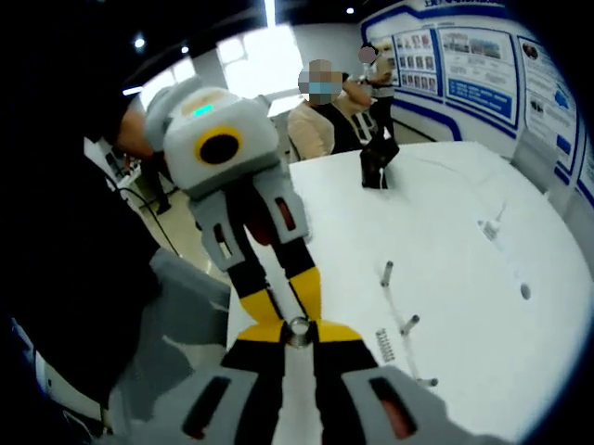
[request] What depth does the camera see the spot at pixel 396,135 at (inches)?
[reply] 103.3 inches
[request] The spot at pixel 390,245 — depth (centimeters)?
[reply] 35.4 centimeters
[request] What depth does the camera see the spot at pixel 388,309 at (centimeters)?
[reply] 26.8 centimeters
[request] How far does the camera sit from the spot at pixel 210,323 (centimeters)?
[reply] 30.6 centimeters
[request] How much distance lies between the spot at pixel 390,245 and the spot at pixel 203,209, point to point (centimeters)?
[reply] 33.6 centimeters
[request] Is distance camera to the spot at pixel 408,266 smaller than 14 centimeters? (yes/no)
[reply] no
